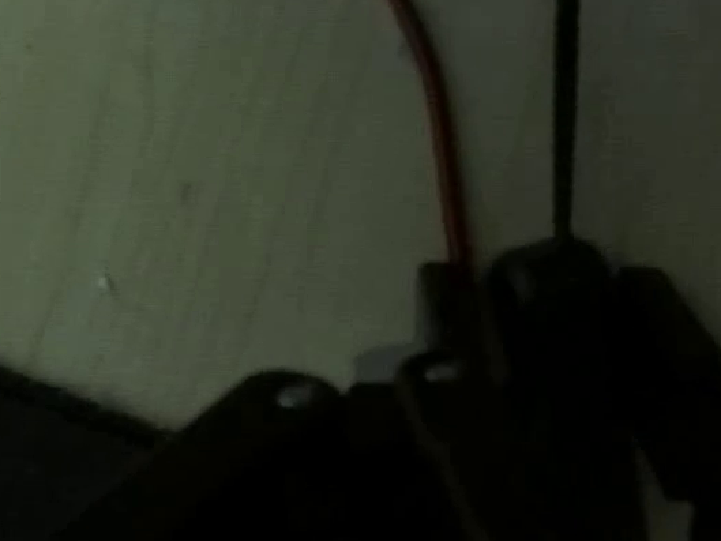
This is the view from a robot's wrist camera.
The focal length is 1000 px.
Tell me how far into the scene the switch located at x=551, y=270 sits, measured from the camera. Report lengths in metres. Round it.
0.16 m
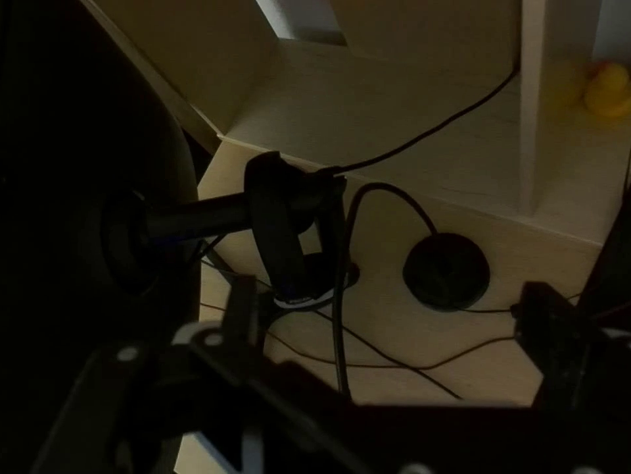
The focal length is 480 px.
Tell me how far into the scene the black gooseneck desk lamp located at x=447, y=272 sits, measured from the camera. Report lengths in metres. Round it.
0.72 m
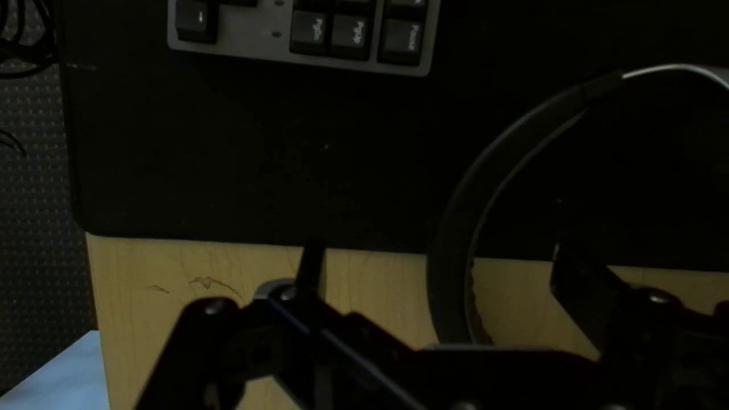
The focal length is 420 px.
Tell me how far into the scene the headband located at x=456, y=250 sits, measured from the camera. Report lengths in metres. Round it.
0.20 m
